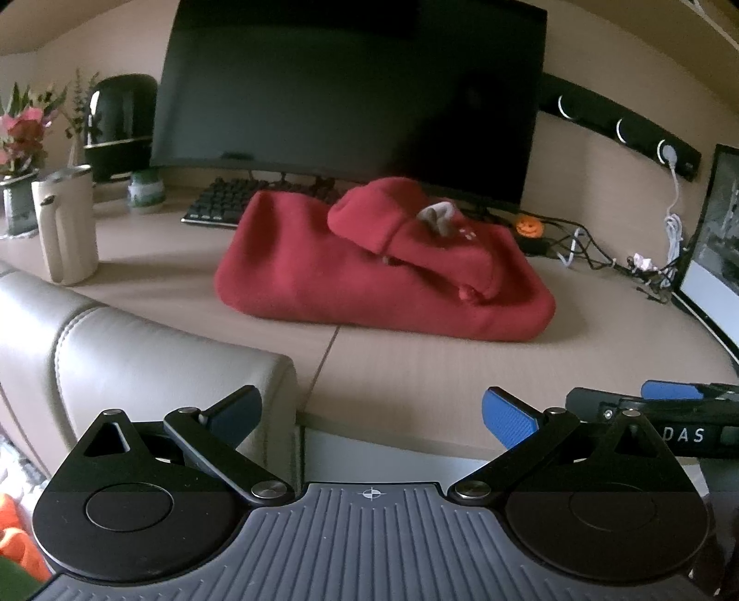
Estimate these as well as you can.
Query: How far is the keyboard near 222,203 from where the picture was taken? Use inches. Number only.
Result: 20.9
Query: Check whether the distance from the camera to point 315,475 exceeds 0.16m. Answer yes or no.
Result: Yes
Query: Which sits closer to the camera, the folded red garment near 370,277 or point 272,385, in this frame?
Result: point 272,385
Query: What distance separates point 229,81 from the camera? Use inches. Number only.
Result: 18.6
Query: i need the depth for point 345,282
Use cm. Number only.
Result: 30.7
